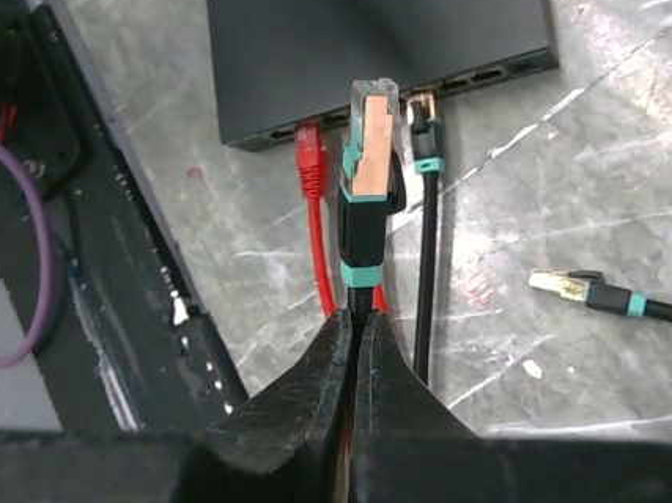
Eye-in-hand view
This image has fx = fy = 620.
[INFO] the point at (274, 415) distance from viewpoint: 85 millimeters.
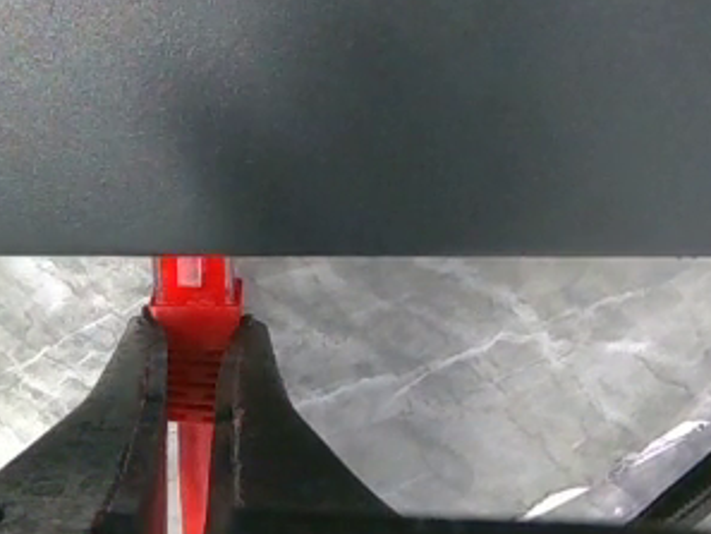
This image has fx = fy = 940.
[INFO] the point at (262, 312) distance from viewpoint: 155 millimeters.
